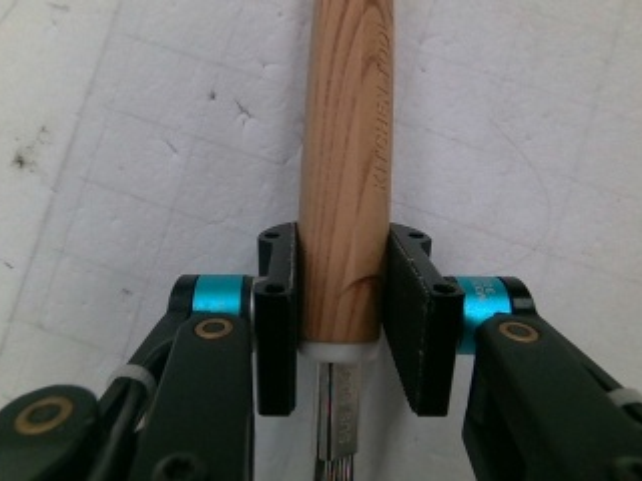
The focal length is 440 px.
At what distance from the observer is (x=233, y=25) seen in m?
0.111

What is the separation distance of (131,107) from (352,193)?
0.067 m

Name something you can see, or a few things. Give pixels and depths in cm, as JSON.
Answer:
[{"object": "wooden handle", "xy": [346, 151], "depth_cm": 7.9}]

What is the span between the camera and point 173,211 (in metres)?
0.108

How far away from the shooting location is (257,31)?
112 millimetres

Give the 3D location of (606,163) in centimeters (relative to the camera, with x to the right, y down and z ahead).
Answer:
(7.3, -2.0, 11.4)

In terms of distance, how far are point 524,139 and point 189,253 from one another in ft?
0.294

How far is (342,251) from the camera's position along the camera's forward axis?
3.07 inches

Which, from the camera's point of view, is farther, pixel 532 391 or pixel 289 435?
pixel 289 435

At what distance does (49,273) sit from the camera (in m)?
0.106

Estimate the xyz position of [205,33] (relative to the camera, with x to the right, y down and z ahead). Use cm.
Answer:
(-3.0, -5.4, 11.1)

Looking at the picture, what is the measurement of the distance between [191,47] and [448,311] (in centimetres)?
9.2

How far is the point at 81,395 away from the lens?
5.2 centimetres

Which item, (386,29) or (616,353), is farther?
(616,353)

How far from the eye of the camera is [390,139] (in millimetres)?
85

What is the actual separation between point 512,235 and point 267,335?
0.073 m

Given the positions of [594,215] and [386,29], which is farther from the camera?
[594,215]

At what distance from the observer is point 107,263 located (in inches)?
4.20
